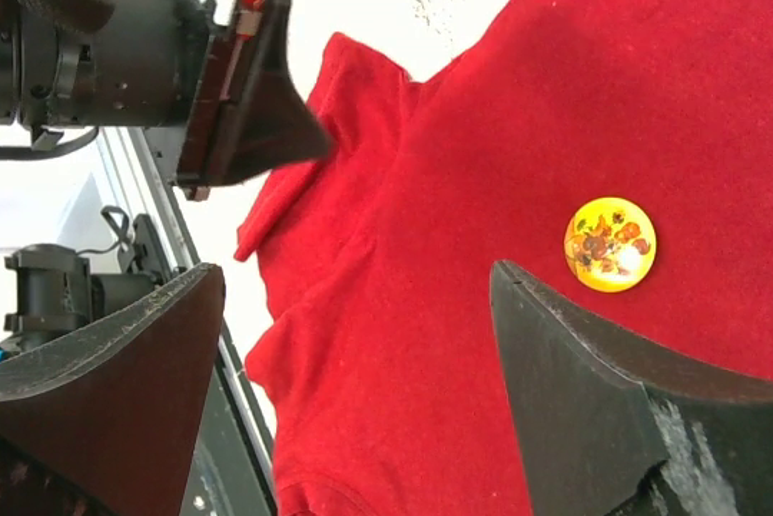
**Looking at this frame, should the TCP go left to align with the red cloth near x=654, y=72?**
Nope

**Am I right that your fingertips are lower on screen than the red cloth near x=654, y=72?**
Yep

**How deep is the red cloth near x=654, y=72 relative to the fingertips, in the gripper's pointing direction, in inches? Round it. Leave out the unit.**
5

